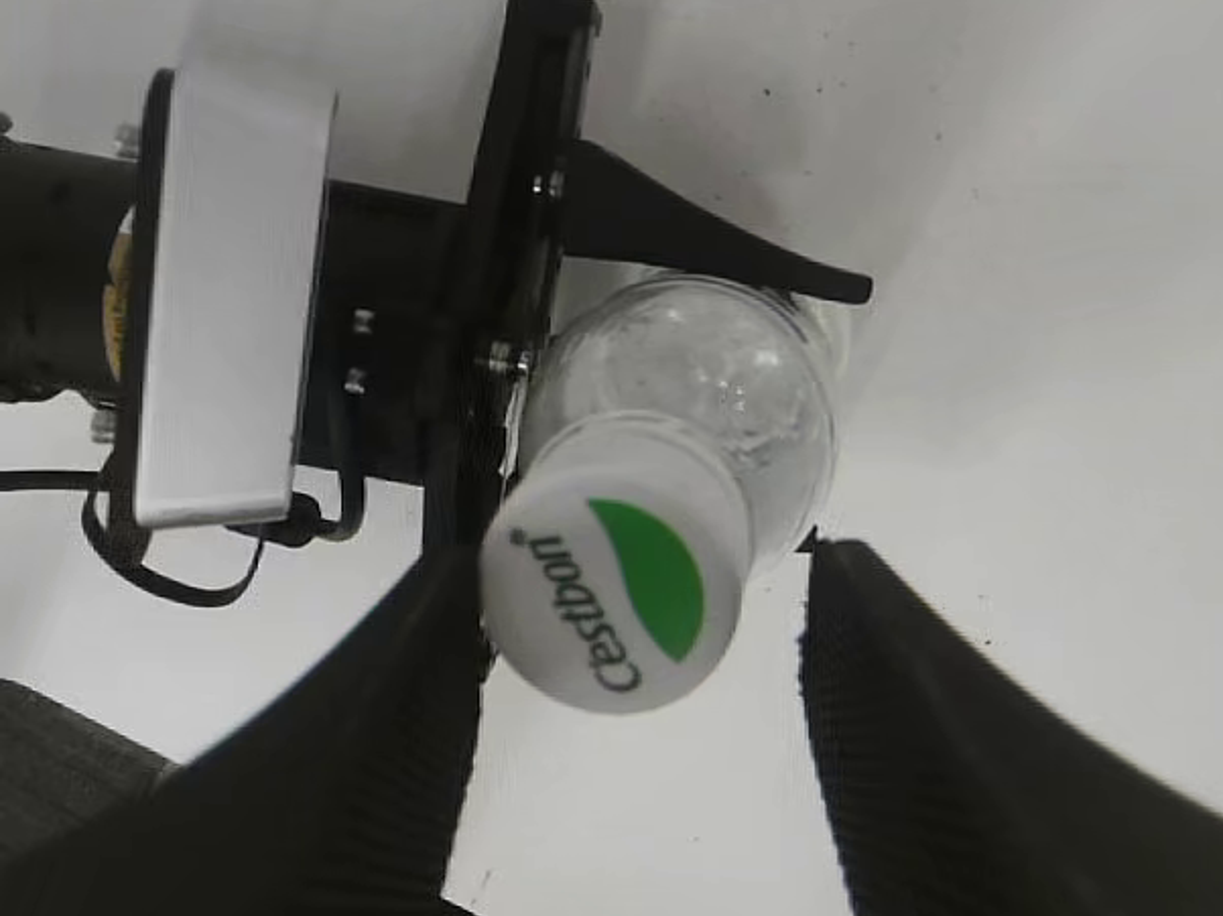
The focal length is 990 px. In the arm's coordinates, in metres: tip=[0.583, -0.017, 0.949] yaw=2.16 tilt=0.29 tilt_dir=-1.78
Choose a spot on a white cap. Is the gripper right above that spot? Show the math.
White cap: at (614, 592)
Going straight down, the gripper lands at: (645, 618)
Gap right in the image ≈ -0.002 m
Gap up in the image ≈ 0.006 m
Image right, in the arm's axes = (cos(yaw), sin(yaw)) = (cos(2.16), sin(2.16)) = (-0.556, 0.831)
Image up, in the arm's axes = (-sin(yaw), cos(yaw)) = (-0.831, -0.556)
Move = gap right * image right + gap up * image up = -0.002 * (-0.556, 0.831) + 0.006 * (-0.831, -0.556) = (-0.004, -0.005) m
Target = tip + move = (0.583, -0.017) + (-0.004, -0.005) = (0.579, -0.022) m
Length of the move = sqrt((-0.004)^2 + (-0.005)^2) = 0.006 m
Lined up (within 0.02 m)? 0.006 < 0.02, so yes
